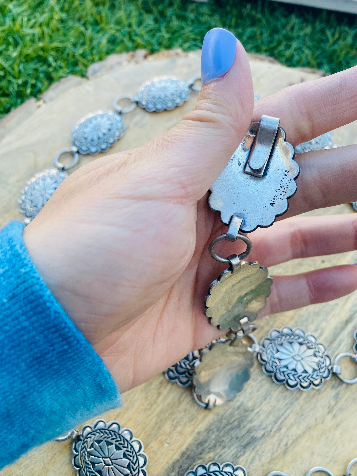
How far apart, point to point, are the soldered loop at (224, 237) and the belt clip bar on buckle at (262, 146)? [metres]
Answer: 0.036 m
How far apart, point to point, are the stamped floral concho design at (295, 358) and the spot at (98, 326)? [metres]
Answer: 0.097 m
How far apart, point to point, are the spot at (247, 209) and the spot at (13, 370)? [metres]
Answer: 0.099 m
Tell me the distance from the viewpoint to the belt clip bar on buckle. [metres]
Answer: 0.233 m
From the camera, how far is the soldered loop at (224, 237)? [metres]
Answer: 0.235 m
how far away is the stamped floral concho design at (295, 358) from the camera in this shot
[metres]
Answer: 0.274 m
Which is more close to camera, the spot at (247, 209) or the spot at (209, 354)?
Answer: the spot at (247, 209)
